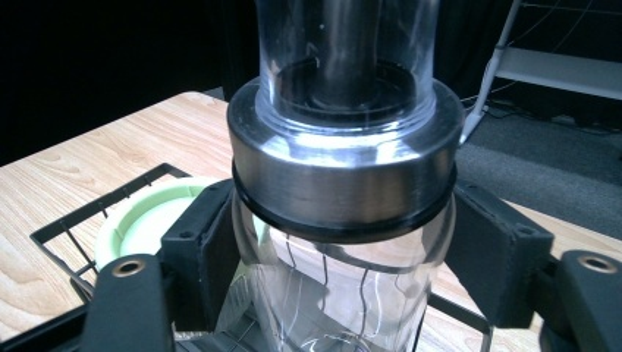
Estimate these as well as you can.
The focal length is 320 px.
[INFO] farther target (the spot at pixel (505, 335), the spot at pixel (524, 56)): the spot at pixel (524, 56)
[INFO] the spot at pixel (16, 137) range from camera: 114.4 centimetres
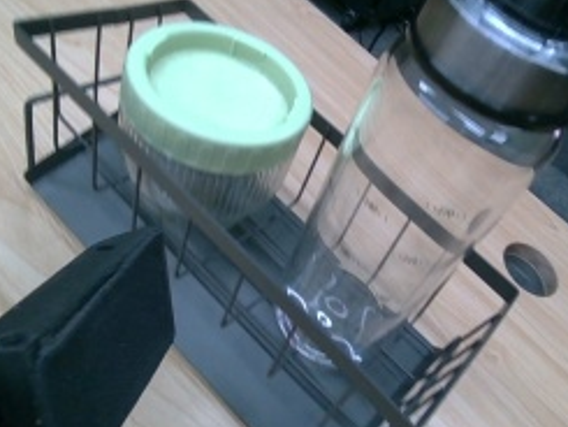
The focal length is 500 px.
[INFO] farther target (the metal collar near (492, 59), the pale green lid near (212, 105)): the pale green lid
[INFO] the tabletop near (534, 272) range from camera: 37.1 centimetres
